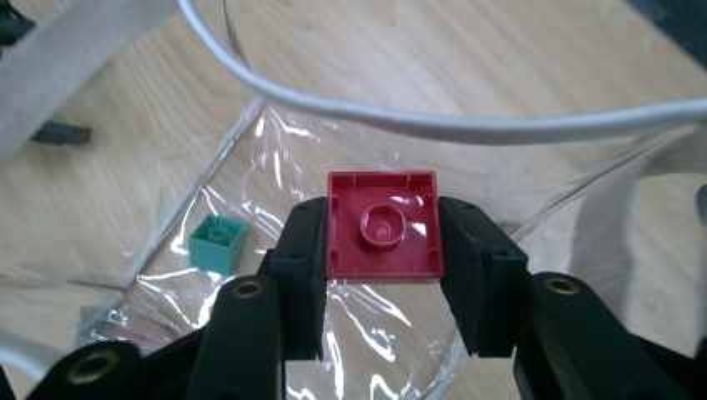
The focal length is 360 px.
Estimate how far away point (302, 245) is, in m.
0.078
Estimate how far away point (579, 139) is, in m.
0.078
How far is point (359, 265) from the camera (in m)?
0.099
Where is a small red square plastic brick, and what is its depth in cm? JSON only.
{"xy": [384, 225], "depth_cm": 10.4}
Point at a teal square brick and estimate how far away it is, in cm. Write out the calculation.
Location: (217, 242)
Endpoints: (206, 271), (224, 217)
Size in pixels = √((224 - 206)² + (271 - 217)²) = 57 px
Real size ≈ 4.2 cm
Depth = focal length × real size / size in pixels = 360 × 4.2 / 57 = 26.5 cm
